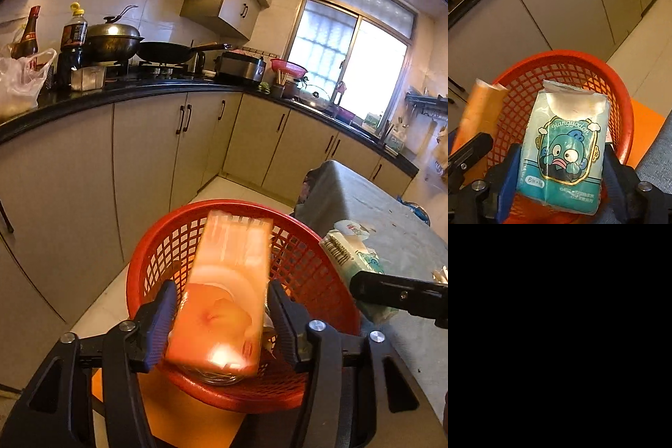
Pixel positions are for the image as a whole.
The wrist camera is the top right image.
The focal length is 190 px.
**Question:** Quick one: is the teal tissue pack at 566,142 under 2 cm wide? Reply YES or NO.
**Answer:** NO

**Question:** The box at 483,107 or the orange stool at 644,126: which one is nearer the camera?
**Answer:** The box

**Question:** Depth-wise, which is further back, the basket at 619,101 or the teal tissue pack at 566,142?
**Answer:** The basket

